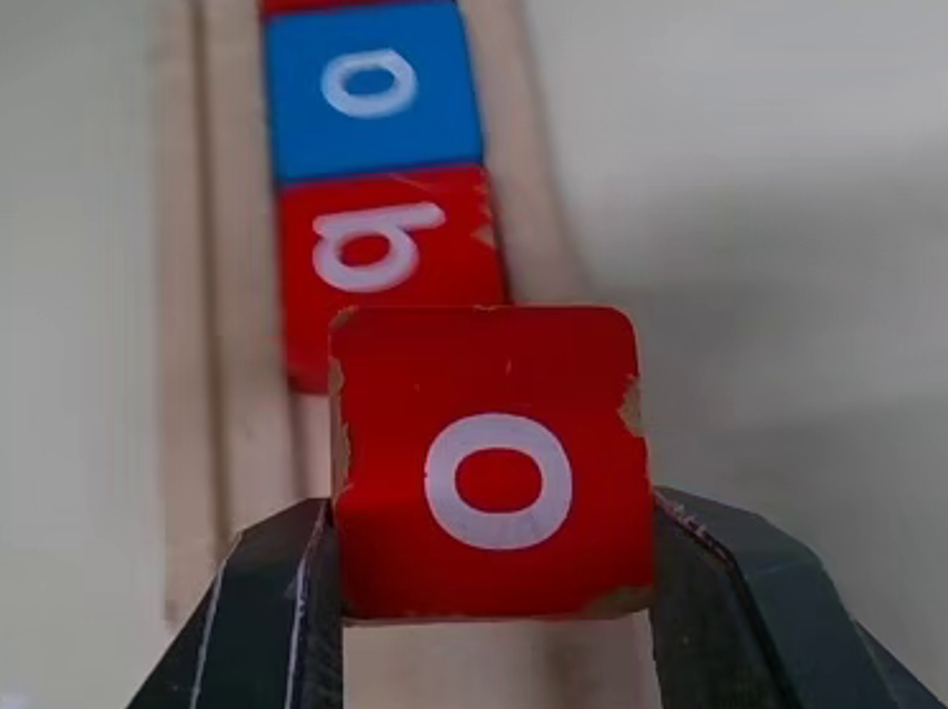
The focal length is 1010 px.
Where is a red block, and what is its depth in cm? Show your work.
Location: (491, 451)
Opposite edges: (336, 466), (646, 460)
Span in the image = sqrt((646 - 336)^2 + (466 - 460)^2) = 310 px
Real span ≈ 3.1 cm
Depth = focal length * real span / span in the image = 1010 * 3.1 / 310 = 10.1 cm
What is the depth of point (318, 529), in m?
0.089
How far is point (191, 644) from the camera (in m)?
0.071
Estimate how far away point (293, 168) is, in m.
0.151
